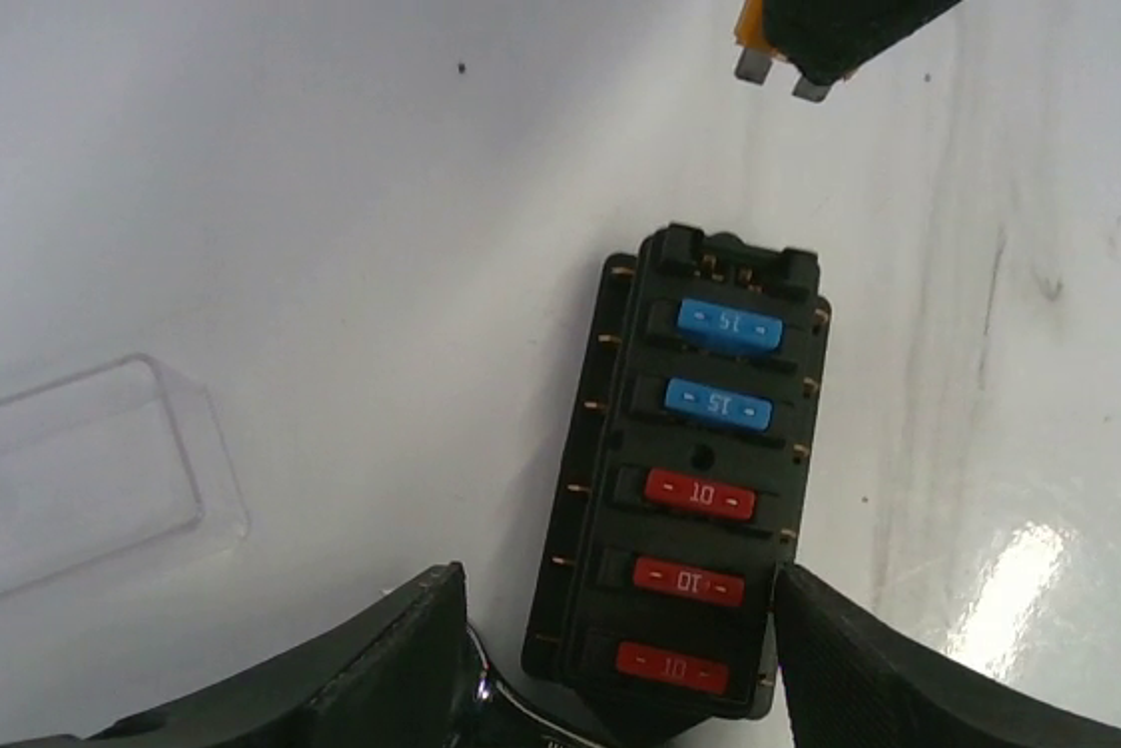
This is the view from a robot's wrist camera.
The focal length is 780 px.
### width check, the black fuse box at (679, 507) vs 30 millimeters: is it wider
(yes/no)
Yes

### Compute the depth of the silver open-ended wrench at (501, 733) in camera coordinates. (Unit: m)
0.158 meters

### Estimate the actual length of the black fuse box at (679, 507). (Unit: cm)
10.6 centimeters

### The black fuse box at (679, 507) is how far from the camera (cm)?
14.3 centimeters

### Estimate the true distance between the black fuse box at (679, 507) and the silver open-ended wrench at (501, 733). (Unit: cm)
6.0 centimeters

